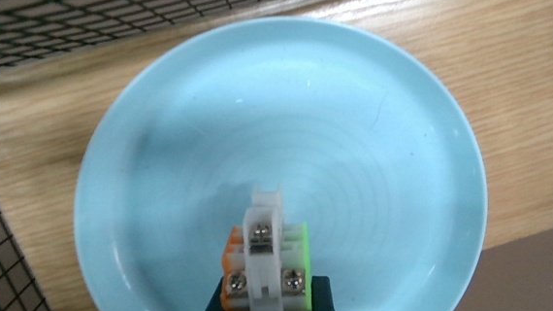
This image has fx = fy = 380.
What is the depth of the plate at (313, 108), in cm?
17.1
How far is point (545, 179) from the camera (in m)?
0.207
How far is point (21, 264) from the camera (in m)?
0.186
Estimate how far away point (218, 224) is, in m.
0.185
